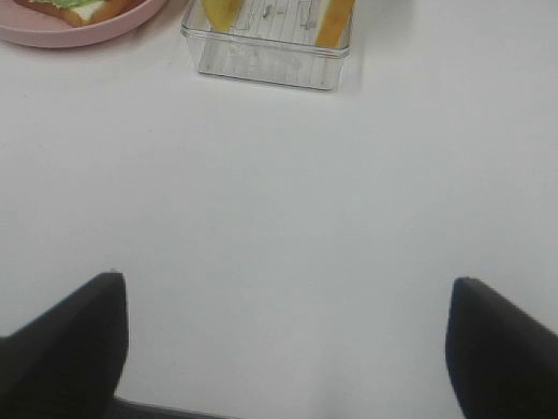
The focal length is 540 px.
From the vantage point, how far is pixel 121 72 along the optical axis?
444 millimetres

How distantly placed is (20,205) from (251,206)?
0.158 m

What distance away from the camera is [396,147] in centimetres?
41.0

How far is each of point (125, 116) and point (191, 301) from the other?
16.4 cm

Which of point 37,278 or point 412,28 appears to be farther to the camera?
point 412,28

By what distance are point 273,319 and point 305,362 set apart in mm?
32

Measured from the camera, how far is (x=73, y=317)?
0.313 feet

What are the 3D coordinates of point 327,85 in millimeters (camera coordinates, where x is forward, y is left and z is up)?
(437, -40, 102)

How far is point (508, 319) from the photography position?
9.9 cm

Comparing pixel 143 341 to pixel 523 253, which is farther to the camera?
pixel 523 253

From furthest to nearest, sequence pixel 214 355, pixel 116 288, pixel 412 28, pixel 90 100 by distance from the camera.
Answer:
pixel 412 28, pixel 90 100, pixel 214 355, pixel 116 288

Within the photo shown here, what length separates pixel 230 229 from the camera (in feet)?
1.218

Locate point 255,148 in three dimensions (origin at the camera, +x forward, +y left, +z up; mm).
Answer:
(407, 18, 46)

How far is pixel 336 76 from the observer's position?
0.431 meters

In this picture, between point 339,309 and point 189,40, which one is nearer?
point 339,309

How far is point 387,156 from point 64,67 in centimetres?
27.4

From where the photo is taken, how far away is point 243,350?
0.330 metres

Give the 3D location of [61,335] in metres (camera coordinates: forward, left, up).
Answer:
(0.090, 0.035, -0.020)

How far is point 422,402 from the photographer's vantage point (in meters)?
0.317

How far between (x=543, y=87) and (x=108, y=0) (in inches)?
14.78

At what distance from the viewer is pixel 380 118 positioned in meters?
0.425

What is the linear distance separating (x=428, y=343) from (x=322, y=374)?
6.8cm

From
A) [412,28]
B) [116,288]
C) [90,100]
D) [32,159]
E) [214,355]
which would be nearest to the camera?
[116,288]
